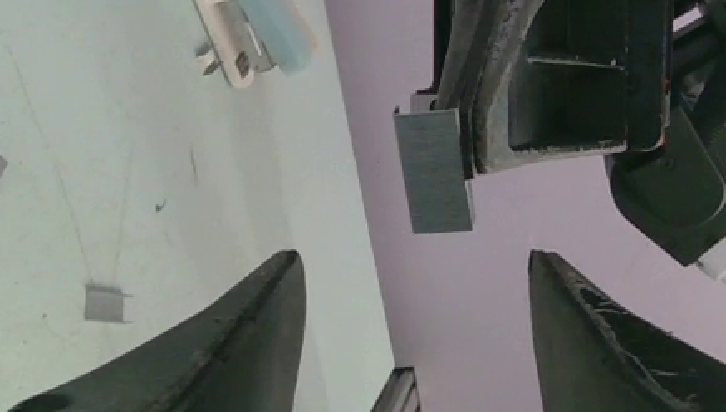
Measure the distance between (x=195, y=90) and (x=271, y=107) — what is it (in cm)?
11.2

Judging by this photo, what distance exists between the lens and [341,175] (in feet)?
2.27

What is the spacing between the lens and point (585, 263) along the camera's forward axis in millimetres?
758

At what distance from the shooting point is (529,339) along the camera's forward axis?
0.79 meters

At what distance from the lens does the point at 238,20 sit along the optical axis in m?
0.48

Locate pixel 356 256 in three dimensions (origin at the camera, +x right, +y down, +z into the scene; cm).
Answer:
(-0.5, 4.9, 70.4)

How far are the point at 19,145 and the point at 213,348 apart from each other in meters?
0.24

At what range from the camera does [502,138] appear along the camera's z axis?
14.2cm

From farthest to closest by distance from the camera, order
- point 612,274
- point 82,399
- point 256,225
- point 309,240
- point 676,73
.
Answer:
point 612,274, point 309,240, point 256,225, point 676,73, point 82,399

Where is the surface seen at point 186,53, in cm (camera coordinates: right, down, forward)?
(-10.7, -9.3, 44.3)

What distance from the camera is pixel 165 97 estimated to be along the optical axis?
412 mm

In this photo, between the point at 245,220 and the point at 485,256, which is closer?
the point at 245,220

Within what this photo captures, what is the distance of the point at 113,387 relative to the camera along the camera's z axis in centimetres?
8.2

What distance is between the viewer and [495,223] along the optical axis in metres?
0.77

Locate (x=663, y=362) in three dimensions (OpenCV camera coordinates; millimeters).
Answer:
(36, 19, 84)

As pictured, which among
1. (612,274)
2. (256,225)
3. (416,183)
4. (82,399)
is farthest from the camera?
(612,274)

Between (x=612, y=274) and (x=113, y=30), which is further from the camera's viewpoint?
(x=612, y=274)

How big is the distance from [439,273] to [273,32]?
41.4 cm

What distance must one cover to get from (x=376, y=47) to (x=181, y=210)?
1.329 feet

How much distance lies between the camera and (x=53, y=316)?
30.8cm

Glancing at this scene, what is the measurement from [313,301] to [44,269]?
0.29m

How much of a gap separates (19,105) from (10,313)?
0.278ft

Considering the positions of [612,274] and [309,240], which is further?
[612,274]
